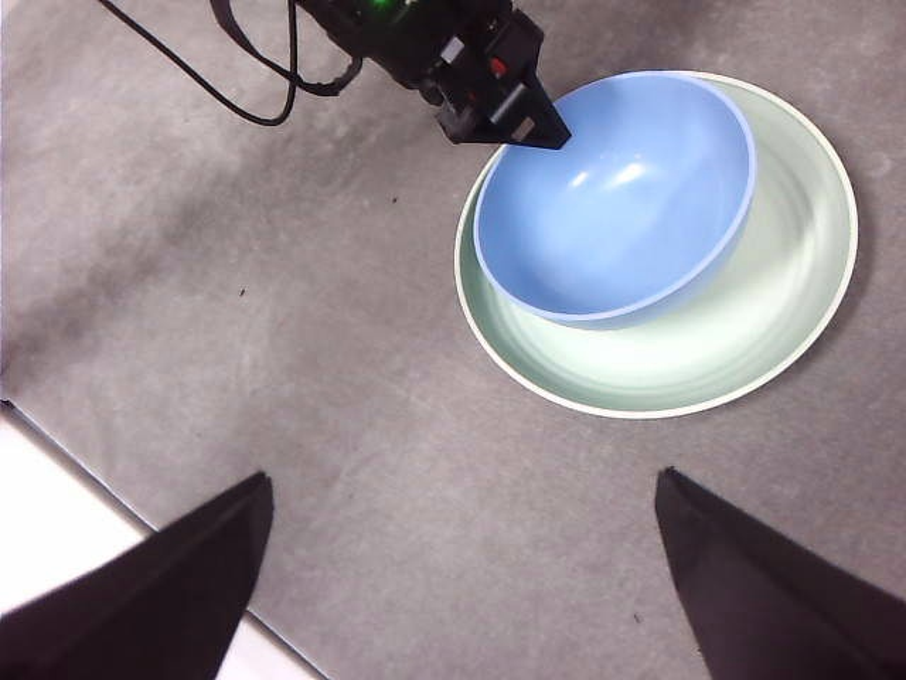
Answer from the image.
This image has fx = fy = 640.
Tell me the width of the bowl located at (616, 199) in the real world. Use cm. 14.0 centimetres, roughly.
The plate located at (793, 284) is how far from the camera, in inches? Close to 12.4 inches.
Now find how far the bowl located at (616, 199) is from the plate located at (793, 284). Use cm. 10.3 centimetres
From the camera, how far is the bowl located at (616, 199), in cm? Roughly 36.3 centimetres.
